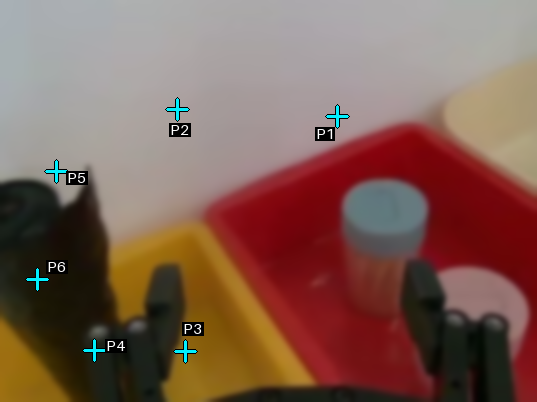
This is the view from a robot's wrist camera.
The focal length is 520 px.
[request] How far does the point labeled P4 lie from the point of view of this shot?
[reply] 139 mm or so.
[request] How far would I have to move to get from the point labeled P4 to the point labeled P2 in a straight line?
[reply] ~190 mm
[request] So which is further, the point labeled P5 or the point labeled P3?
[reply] Probably the point labeled P3.
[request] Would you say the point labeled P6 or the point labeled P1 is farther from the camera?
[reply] Farther: the point labeled P1
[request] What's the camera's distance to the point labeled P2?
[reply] Estimated at 304 mm.
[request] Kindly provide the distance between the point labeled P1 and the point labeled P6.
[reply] Around 241 mm, point to point.
